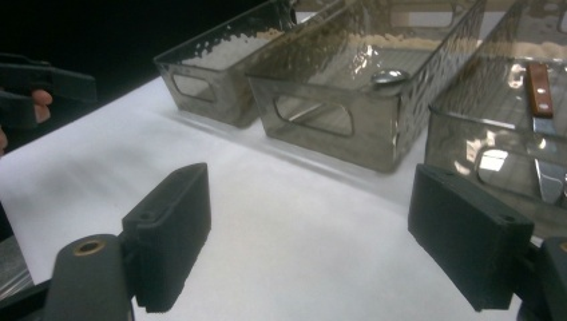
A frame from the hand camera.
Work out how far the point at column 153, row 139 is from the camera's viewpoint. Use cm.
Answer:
About 38 cm
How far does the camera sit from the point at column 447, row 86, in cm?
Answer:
About 19 cm
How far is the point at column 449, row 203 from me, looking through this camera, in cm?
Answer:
About 8 cm
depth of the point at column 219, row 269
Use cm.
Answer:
About 21 cm
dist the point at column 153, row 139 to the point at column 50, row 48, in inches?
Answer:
About 13 in
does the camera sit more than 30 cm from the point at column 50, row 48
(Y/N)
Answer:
Y
